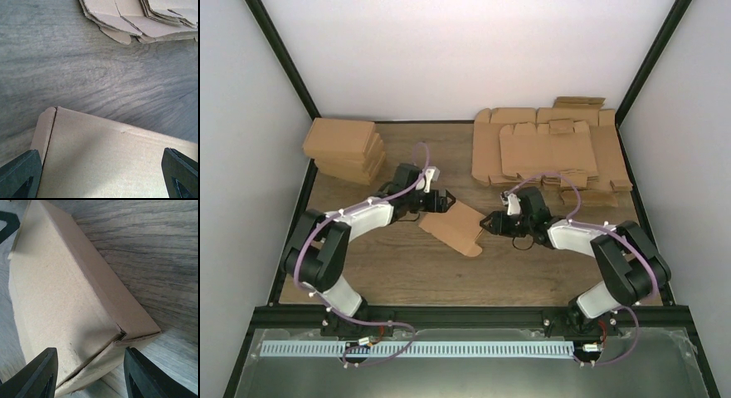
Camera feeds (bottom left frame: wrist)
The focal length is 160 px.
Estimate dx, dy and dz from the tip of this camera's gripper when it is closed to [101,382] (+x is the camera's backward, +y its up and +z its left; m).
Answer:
(-0.062, -0.047, -0.007)

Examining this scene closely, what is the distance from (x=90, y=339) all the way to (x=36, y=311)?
72 millimetres

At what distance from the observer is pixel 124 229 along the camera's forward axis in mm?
149

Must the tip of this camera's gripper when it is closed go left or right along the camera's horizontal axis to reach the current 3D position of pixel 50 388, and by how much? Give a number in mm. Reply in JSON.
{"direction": "left", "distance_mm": 20}

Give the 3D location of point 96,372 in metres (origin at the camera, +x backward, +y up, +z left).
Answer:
(-0.119, -0.055, 0.002)

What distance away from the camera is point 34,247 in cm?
15.5

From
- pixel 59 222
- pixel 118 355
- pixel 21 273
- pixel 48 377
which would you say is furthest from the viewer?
pixel 21 273

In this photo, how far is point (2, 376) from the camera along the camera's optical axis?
34.2cm

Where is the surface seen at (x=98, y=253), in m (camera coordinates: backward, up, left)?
(-0.167, 0.047, 0.000)

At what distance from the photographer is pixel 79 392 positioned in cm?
17.7

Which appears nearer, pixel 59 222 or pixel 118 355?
pixel 118 355

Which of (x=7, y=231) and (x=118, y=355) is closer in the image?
(x=118, y=355)

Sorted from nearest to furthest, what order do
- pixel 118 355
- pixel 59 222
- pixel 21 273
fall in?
pixel 118 355
pixel 59 222
pixel 21 273

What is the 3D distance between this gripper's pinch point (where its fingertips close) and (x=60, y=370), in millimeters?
29

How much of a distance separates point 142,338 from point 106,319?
0.091 feet

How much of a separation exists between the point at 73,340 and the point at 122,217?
0.12m

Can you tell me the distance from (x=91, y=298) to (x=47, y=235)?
0.08 meters

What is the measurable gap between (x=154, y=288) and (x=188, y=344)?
0.04 metres

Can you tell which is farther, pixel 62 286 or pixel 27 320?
pixel 27 320

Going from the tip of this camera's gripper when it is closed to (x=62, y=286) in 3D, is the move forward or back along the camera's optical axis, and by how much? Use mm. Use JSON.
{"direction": "forward", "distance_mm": 22}

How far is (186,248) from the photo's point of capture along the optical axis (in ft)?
0.38

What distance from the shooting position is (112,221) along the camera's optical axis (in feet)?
0.52

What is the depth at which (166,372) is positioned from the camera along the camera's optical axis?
0.389ft

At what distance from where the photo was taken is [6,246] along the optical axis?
0.37m

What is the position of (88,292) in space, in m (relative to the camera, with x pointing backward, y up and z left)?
(-0.098, 0.004, 0.006)

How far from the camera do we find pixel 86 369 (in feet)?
0.32
